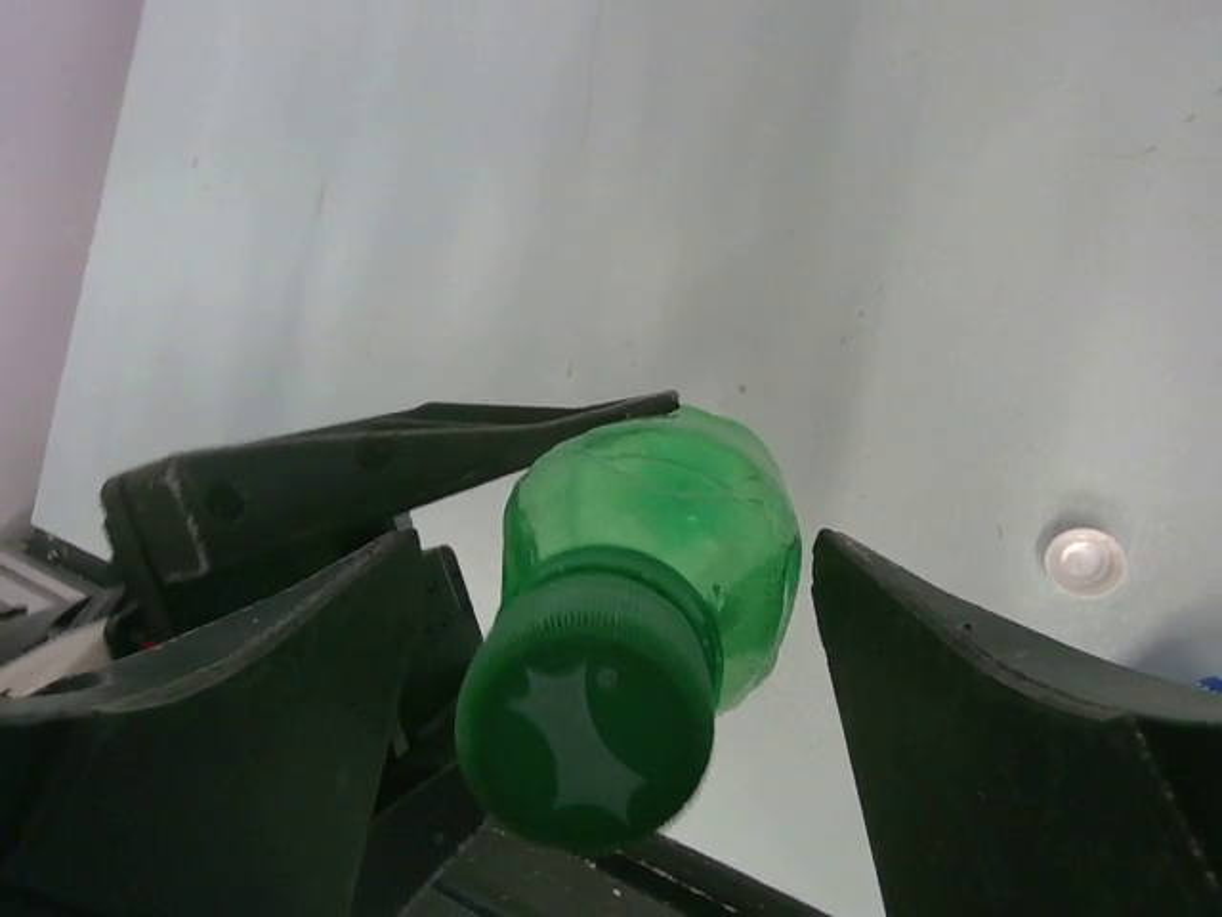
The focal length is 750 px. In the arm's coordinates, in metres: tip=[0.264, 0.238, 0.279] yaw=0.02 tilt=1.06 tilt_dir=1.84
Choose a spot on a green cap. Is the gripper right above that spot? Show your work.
Green cap: at (583, 730)
Going straight down, the gripper lands at: (613, 547)
Gap right in the image ~ 0.025 m (measured parallel to the ground, though from here the point appears left of the landing spot)
Gap up in the image ~ -0.020 m
Image right, in the arm's axes = (cos(yaw), sin(yaw)) = (cos(0.02), sin(0.02)) = (1.000, 0.020)
Image up, in the arm's axes = (-sin(yaw), cos(yaw)) = (-0.020, 1.000)
Move = gap right * image right + gap up * image up = 0.025 * (1.000, 0.020) + (-0.020) * (-0.020, 1.000) = (0.025, -0.019) m
New position = tip + move = (0.264, 0.238) + (0.025, -0.019) = (0.289, 0.219) m
Distance to move = sqrt(0.025**2 + (-0.019)**2) = 0.031 m
Lined up (within 0.02 m)? 0.031 >= 0.02, so no
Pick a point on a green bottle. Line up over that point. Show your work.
Green bottle: at (655, 549)
Going straight down, the gripper lands at: (613, 547)
Gap right in the image ~ 0.024 m
Gap up in the image ~ 0.000 m
Image right, in the arm's axes = (cos(yaw), sin(yaw)) = (cos(0.02), sin(0.02)) = (1.000, 0.020)
Image up, in the arm's axes = (-sin(yaw), cos(yaw)) = (-0.020, 1.000)
Move = gap right * image right + gap up * image up = 0.024 * (1.000, 0.020) + 0.000 * (-0.020, 1.000) = (0.024, 0.000) m
New position = tip + move = (0.264, 0.238) + (0.024, 0.000) = (0.288, 0.238) m
Distance to move = sqrt(0.024**2 + 0.000**2) = 0.024 m
Lined up to begin with (within 0.02 m)? 0.024 >= 0.02, so no
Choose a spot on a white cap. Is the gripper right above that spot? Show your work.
White cap: at (1083, 558)
Going straight down, the gripper lands at: (613, 547)
Gap right in the image ~ 0.116 m
Gap up in the image ~ -0.004 m
Image right, in the arm's axes = (cos(yaw), sin(yaw)) = (cos(0.02), sin(0.02)) = (1.000, 0.020)
Image up, in the arm's axes = (-sin(yaw), cos(yaw)) = (-0.020, 1.000)
Move = gap right * image right + gap up * image up = 0.116 * (1.000, 0.020) + (-0.004) * (-0.020, 1.000) = (0.116, -0.002) m
New position = tip + move = (0.264, 0.238) + (0.116, -0.002) = (0.380, 0.236) m
Distance to move = sqrt(0.116**2 + (-0.002)**2) = 0.116 m
Lined up (within 0.02 m)? 0.116 >= 0.02, so no
